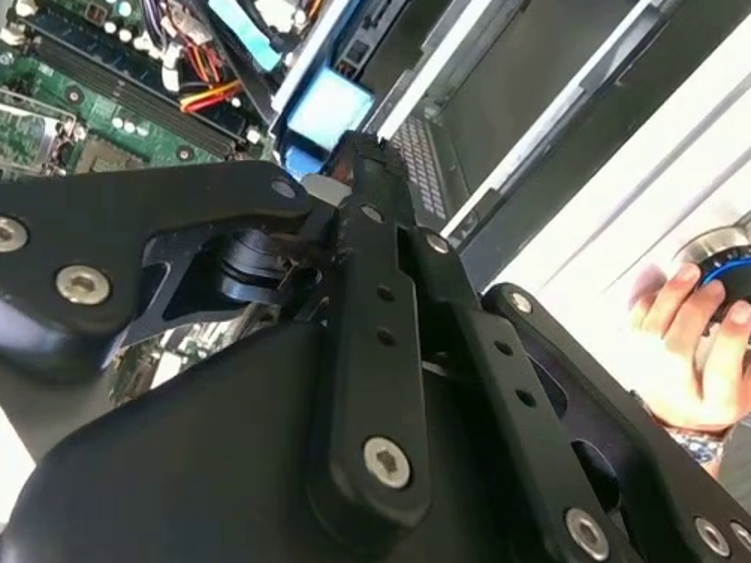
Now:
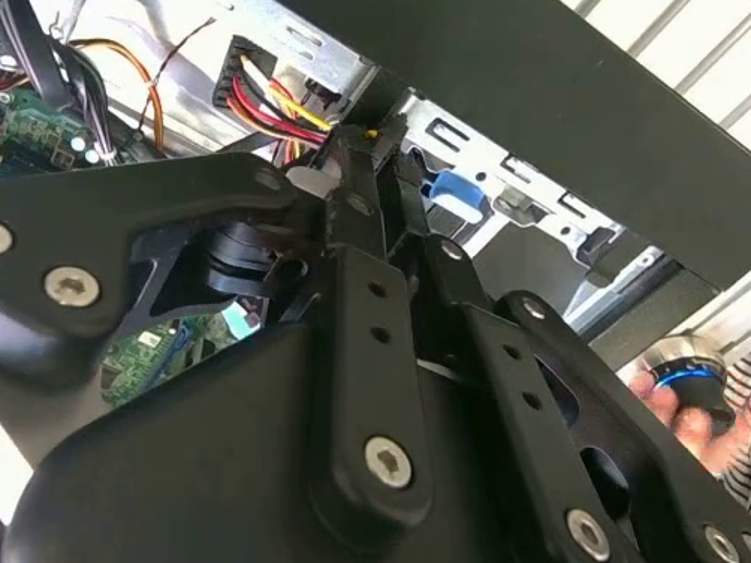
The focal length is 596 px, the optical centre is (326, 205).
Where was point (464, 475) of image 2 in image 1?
on the gripper
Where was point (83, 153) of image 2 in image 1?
[116, 6]
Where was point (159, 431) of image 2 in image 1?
on the gripper
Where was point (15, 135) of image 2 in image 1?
out of view
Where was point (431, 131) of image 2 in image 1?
out of view
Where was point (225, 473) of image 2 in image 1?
on the gripper
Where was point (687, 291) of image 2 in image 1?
out of view
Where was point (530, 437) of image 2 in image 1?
on the gripper
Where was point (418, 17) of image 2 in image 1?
out of view
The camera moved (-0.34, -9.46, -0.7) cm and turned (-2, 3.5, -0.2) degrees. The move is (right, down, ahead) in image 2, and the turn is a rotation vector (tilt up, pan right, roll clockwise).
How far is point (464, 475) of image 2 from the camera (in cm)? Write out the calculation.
Same point in image 1: it moves with the camera, so can't triangulate
Depth ≈ 7.5 cm
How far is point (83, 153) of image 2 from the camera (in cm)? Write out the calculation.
Same point in image 1: (116, 6)
Lens distortion: small
With the camera's turn undone = (116, 6) rotated by (2, -3.5, 0.2) degrees = (72, -23)
Parallax in y = -23 - 153 = -176 px
Pixels from centre = -23 - 205 = -228 px
Depth = (focal length × move down - pixels from centre × move ahead) / parallax = (596 × (-9.46) - (-228) × (-0.7)) / (-176) = (-5638.16 - 159.6) / (-176) = -5797.76 / (-176) = 32.9 cm
